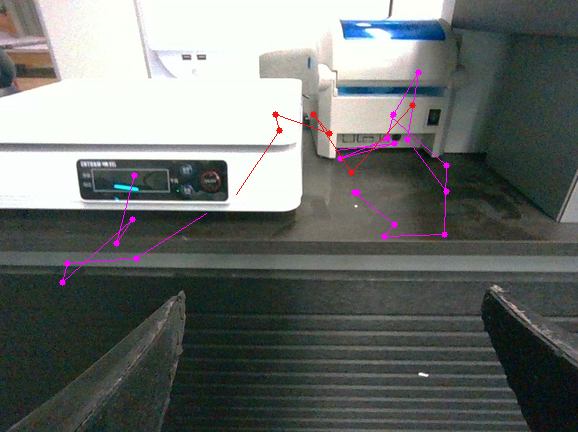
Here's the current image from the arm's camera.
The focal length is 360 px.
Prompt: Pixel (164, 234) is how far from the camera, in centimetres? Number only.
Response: 32.9

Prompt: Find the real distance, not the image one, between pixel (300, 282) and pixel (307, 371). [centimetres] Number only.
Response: 11.7

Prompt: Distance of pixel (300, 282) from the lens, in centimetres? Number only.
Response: 34.2

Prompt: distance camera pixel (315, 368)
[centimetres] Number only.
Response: 39.2

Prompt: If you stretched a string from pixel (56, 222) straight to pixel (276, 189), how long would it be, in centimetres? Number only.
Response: 21.2

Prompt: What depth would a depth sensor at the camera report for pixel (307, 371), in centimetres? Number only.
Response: 39.3

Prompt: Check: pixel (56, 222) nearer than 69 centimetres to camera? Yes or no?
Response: Yes.

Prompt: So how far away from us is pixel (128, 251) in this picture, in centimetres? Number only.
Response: 32.9

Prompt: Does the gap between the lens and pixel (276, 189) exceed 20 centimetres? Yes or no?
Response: Yes.

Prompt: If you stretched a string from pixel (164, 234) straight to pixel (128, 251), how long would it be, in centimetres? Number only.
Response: 3.6

